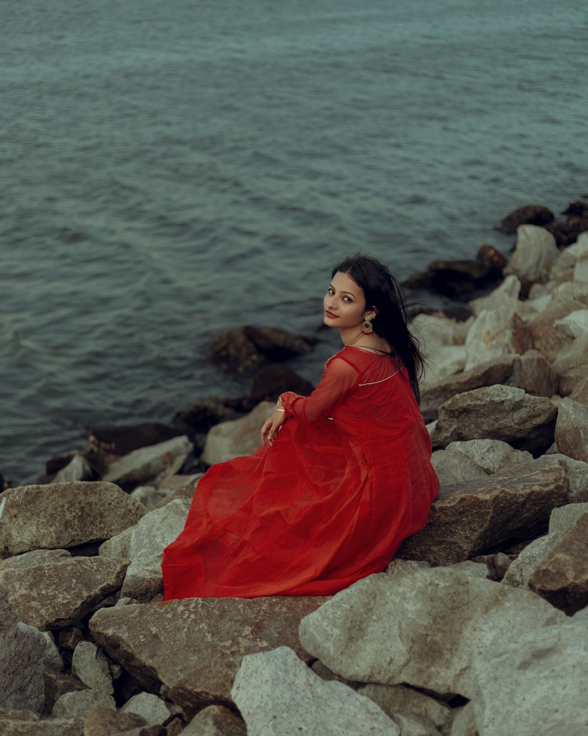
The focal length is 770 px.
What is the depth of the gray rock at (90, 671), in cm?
416.4
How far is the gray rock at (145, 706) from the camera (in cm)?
372.1
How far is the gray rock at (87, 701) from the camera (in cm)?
386.1
